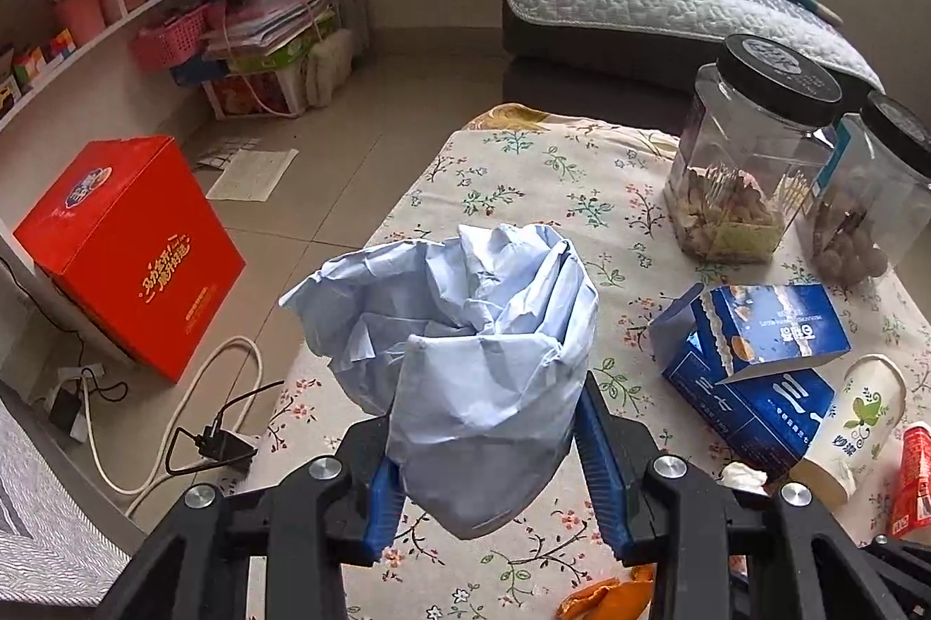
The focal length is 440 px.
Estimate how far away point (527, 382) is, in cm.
7.9
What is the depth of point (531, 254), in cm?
9.4
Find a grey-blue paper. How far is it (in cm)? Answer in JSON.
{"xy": [465, 339], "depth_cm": 7.7}
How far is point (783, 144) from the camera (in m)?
0.225
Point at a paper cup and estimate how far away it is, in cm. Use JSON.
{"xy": [841, 431], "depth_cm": 17.9}
